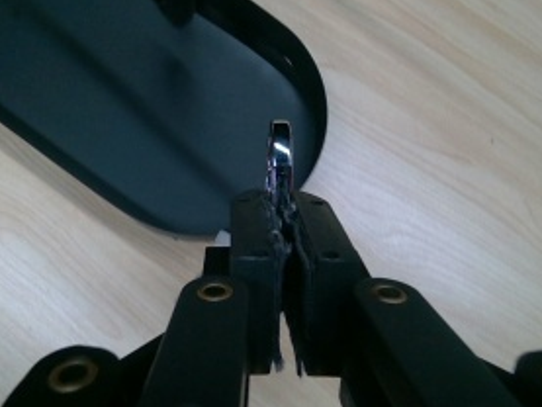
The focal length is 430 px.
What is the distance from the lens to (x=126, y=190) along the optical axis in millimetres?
266

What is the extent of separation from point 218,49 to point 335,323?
25.2cm

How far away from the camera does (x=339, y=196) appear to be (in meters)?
0.283

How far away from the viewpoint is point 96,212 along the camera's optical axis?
0.263m

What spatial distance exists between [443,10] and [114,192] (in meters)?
0.269

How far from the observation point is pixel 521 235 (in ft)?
0.965

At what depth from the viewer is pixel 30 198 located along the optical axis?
26.0 cm

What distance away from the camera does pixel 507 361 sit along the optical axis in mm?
276

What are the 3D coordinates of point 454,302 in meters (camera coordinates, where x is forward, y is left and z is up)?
(0.279, -0.117, -0.063)

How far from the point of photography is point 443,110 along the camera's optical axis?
306 mm

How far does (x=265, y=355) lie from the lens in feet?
0.260

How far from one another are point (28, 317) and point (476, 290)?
0.924 ft

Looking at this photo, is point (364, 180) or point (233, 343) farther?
point (364, 180)

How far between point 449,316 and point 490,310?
0.028 meters

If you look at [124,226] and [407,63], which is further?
[407,63]

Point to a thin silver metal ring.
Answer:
(278, 157)

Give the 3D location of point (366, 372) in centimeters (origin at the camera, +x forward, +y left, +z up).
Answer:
(7.0, -1.6, -2.8)

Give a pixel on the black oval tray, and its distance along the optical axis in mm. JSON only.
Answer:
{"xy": [122, 85], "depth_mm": 280}

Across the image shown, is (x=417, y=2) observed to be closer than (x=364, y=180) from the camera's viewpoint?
No
